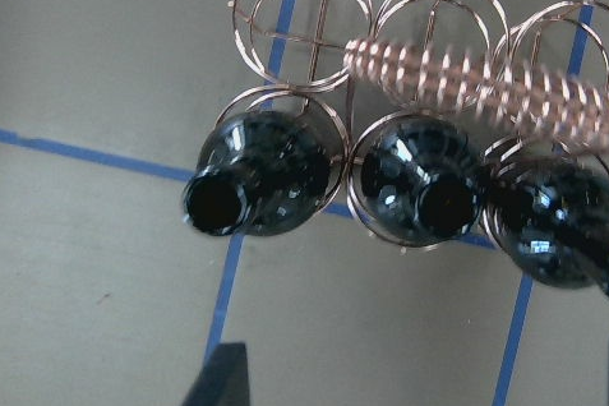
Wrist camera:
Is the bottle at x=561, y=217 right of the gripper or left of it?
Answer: Hmm, right.
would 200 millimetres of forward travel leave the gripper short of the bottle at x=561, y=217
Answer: No
